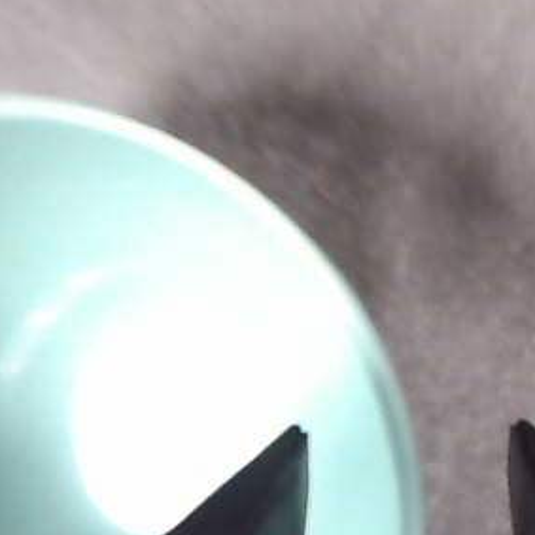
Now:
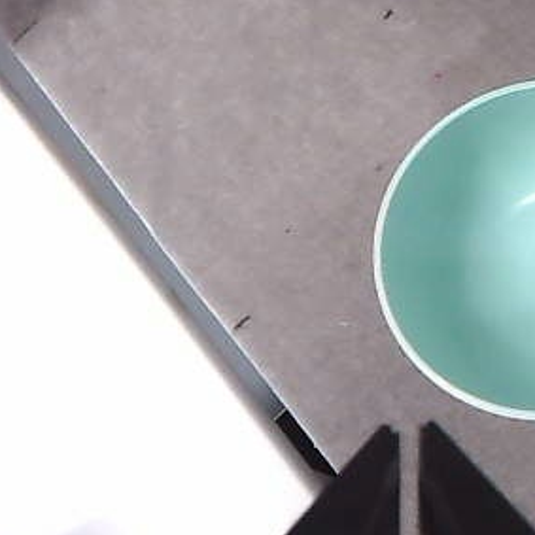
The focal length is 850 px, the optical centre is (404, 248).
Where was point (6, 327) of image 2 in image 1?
out of view
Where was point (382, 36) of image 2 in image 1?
out of view
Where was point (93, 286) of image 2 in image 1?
out of view
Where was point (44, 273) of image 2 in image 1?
out of view
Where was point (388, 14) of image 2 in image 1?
out of view
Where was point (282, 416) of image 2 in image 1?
out of view
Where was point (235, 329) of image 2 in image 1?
out of view
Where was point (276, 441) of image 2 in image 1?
out of view
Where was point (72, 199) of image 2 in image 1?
out of view
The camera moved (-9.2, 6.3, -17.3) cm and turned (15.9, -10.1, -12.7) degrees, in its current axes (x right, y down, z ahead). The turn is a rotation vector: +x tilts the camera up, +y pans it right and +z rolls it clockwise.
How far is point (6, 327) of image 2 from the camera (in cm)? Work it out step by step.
Match in image 1: out of view, so can't triangulate
Depth ≈ 41.2 cm
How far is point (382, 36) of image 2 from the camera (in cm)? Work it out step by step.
Match in image 1: out of view, so can't triangulate
Depth ≈ 39.7 cm
